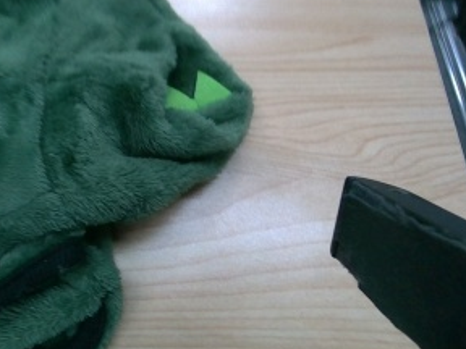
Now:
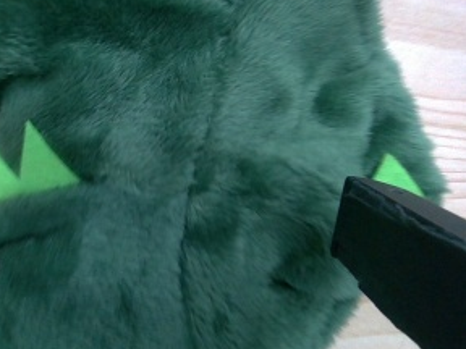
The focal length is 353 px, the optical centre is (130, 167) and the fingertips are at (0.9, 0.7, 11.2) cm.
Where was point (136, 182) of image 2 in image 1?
[5, 73]
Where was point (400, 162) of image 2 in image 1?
[207, 73]
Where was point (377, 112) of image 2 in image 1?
[178, 44]
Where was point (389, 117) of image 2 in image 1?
[188, 46]
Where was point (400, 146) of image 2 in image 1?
[203, 63]
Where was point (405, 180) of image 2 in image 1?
[215, 83]
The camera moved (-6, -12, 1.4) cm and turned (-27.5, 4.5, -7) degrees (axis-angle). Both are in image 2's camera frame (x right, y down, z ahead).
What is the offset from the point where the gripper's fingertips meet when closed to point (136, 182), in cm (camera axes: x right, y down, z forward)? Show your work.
Same point in image 1: (5, 73)
Lens distortion: small
Without the rotation = (5, 73) rotated by (27.5, -4.5, 7) degrees = (-45, -190)
Shift in y = -190 - 182 = -372 px
Pixels from centre = -190 - 167 = -357 px
Depth = (focal length · move down - pixels from centre · move ahead) / shift = (353 · (-12) - (-357) · 1.4) / (-372) = (-4236 - (-499.8)) / (-372) = -3736.2 / (-372) = 10.0 cm
Right of the camera = (x - centre x) · depth / focal length = (136 - 130) · 10.0 / 353 = 0.2 cm
Down from the camera = (y - centre y) · depth / focal length = (182 - 167) · 10.0 / 353 = 0.4 cm
From the fingertips = (right, down, depth) - fingertips = (0.2, 0.4, 10.0) - (0.9, 0.7, 11.2) = (-0.7, -0.3, -1.2) cm
Between the fingers? yes
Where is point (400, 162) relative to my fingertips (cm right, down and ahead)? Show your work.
Same point in image 1: (207, 73)
Lens distortion: small
Without the rotation = (207, 73) rotated by (27.5, -4.5, 7) degrees = (222, -137)
Shift in y = -137 - 162 = -299 px
Pixels from centre = -137 - 167 = -304 px
Depth = (focal length · move down - pixels from centre · move ahead) / shift = (353 · (-12) - (-304) · 1.4) / (-299) = (-4236 - (-425.6)) / (-299) = -3810.4 / (-299) = 12.7 cm
Right of the camera = (x - centre x) · depth / focal length = (400 - 130) · 12.7 / 353 = 9.7 cm
Down from the camera = (y - centre y) · depth / focal length = (162 - 167) · 12.7 / 353 = -0.2 cm
From the fingertips = (right, down, depth) - fingertips = (9.7, -0.2, 12.7) - (0.9, 0.7, 11.2) = (8.8, -0.9, 1.5) cm
Between the fingers? no
